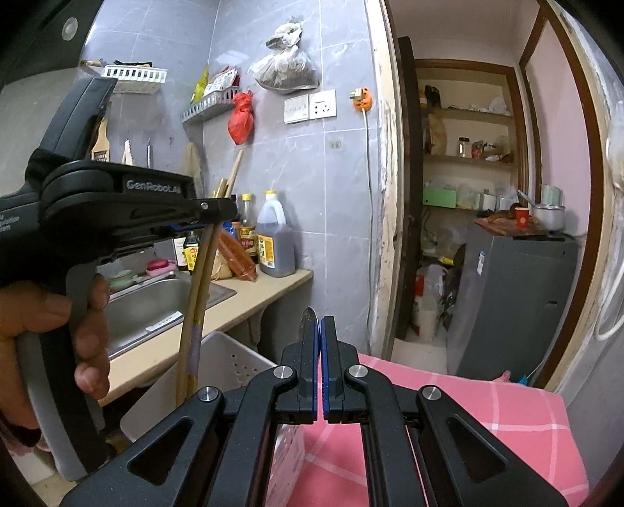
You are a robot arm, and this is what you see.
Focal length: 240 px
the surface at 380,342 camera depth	72 cm
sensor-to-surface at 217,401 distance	6 cm
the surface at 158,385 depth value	12 cm
